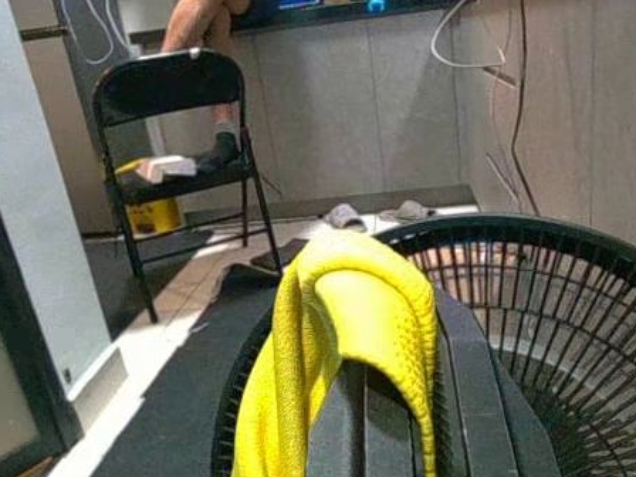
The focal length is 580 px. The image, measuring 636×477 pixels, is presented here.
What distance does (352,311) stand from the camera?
0.268 feet

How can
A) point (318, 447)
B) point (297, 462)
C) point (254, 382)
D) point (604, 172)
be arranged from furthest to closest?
1. point (604, 172)
2. point (254, 382)
3. point (297, 462)
4. point (318, 447)

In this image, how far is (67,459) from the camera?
1167 millimetres

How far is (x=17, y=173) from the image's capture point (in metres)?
1.114

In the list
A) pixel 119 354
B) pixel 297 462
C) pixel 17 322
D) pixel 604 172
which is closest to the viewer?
pixel 297 462

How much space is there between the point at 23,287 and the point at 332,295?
1.150 m

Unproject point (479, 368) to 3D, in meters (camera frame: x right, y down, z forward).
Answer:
(0.022, 0.018, 0.080)

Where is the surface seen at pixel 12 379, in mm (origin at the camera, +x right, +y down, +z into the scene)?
(-567, 262, 1110)

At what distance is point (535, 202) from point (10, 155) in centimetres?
98.2

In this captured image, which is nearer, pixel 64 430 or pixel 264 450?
pixel 264 450

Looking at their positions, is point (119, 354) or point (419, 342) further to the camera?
point (119, 354)

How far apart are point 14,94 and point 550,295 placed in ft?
3.651

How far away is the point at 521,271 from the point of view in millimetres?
315

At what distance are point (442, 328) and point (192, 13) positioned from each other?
1.767m

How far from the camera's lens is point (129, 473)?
109.8 centimetres

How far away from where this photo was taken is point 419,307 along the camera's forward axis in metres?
0.088

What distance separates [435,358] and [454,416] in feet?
0.038

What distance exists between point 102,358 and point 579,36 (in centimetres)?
113.7

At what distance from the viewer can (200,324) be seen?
1.608m

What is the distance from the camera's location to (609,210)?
0.663 meters

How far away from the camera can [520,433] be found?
73mm

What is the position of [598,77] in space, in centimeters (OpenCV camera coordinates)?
(32.8, -18.8, 65.9)

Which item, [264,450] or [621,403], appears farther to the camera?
[621,403]
